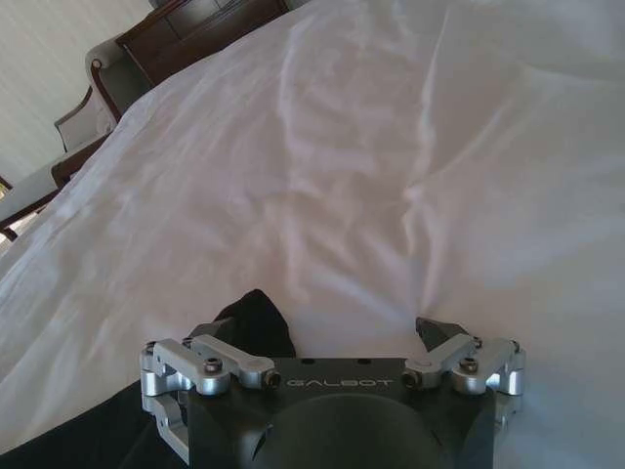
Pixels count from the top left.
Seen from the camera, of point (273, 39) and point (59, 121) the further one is point (59, 121).
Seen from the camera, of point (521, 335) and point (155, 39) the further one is point (155, 39).
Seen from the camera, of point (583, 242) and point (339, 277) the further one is point (339, 277).
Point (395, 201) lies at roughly 27.6 cm from the camera.
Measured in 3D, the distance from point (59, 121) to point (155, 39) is 142.0 cm.
